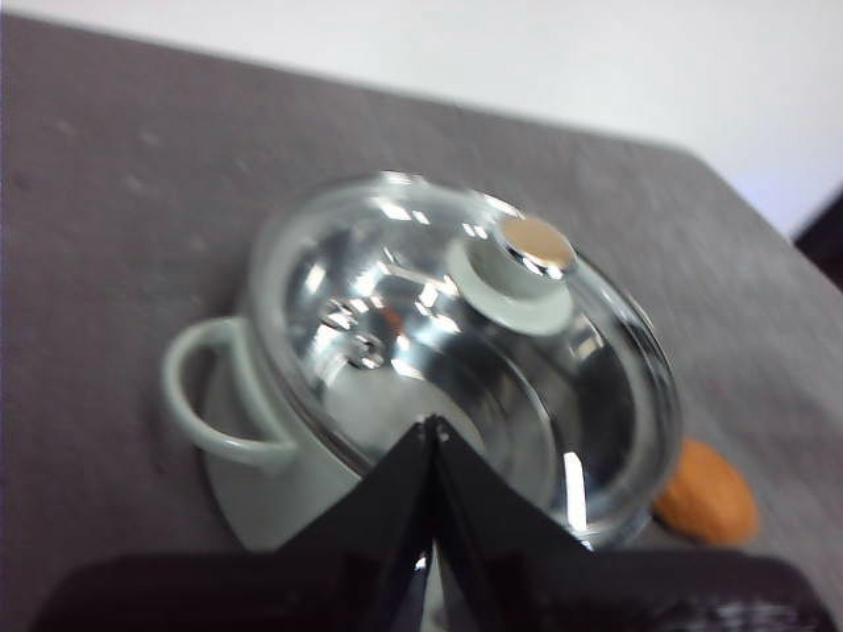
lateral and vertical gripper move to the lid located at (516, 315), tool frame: Right by 40 mm; down by 24 mm
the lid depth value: 277 mm
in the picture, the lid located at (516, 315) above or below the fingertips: Above
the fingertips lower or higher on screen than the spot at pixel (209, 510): Higher
